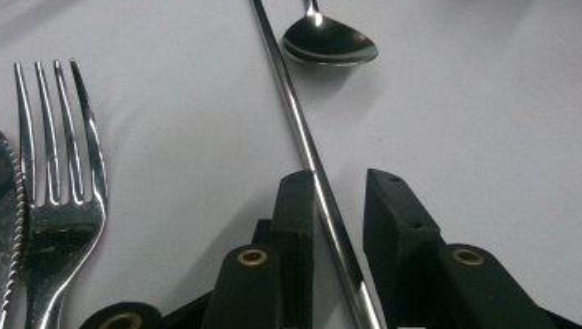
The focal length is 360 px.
Camera-to-fork at pixel (60, 194) range? Estimated at 11 cm.
If I'm looking through this camera, how far away is the metal rod at pixel (313, 156)? It's 13 cm away.
Need to know how much deeper the spot at pixel (141, 33) is than the spot at pixel (190, 242). 4 cm farther.
Roughly how far is the metal rod at pixel (313, 156) from the fork at pixel (60, 194) in the actual scene? Close to 8 cm.
With the spot at pixel (417, 285) as zero, what's the depth of the spot at pixel (134, 133)? It's 6 cm farther away.
The spot at pixel (531, 276) is how far from the camera? I'd say 12 cm.
Camera distance of the spot at pixel (167, 90)? Depth: 14 cm.
Are the camera and the spot at pixel (182, 35) less than 32 cm apart? Reply YES or NO. YES.
